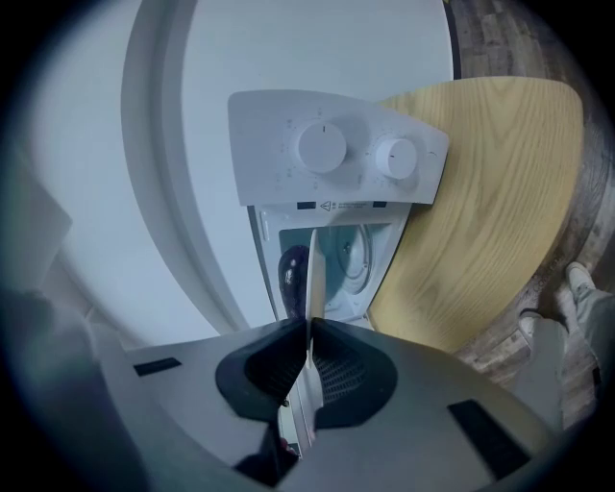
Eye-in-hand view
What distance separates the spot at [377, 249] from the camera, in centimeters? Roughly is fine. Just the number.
27
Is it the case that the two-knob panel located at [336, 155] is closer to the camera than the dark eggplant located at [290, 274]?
Yes
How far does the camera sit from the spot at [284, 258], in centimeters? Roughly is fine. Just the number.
13
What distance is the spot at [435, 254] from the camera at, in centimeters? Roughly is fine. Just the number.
18
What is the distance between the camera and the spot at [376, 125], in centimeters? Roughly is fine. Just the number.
10
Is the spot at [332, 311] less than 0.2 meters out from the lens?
No
